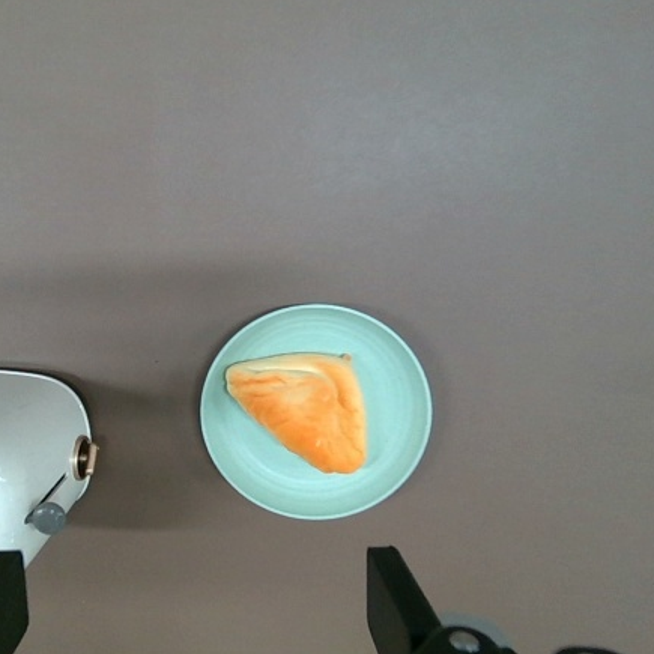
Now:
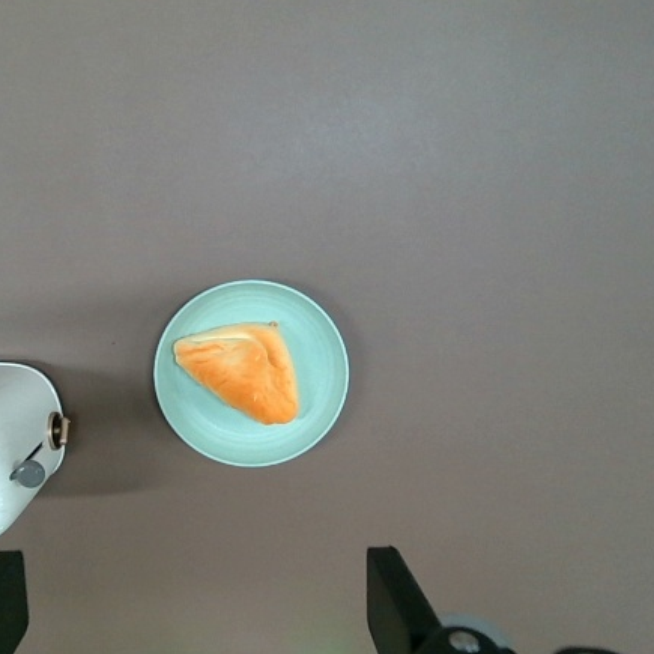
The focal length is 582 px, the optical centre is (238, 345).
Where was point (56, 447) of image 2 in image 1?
[80, 477]
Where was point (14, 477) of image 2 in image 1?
[29, 520]
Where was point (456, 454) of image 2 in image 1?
[544, 526]
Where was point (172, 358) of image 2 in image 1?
[223, 386]
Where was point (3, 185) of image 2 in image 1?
[46, 169]
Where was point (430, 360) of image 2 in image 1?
[527, 414]
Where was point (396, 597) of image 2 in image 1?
on the gripper
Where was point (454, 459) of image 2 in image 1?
[541, 531]
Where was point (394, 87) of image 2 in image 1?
[524, 86]
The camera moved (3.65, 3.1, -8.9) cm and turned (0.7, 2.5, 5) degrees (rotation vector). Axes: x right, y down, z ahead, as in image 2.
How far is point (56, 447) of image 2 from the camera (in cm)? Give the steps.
Match in image 1: (80, 477)
Lens distortion: small
Without the rotation = (80, 477) rotated by (-0.7, -2.5, -5) degrees = (65, 501)
Parallax in y = 501 - 447 = 54 px
Pixels from centre = 501 - 345 = 156 px
Depth = (focal length * move down - pixels from centre * move ahead) / parallax = (582 * 3.1 - 156 * (-8.9)) / 54 = (1804.2 - (-1388.4)) / 54 = 3192.6 / 54 = 59.1 cm
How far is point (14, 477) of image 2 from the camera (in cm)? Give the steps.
Match in image 1: (29, 520)
Lens distortion: small
Without the rotation = (29, 520) rotated by (-0.7, -2.5, -5) degrees = (16, 550)
Parallax in y = 550 - 477 = 73 px
Pixels from centre = 550 - 345 = 205 px
Depth = (focal length * move down - pixels from centre * move ahead) / parallax = (582 * 3.1 - 205 * (-8.9)) / 73 = (1804.2 - (-1824.5)) / 73 = 3628.7 / 73 = 49.7 cm
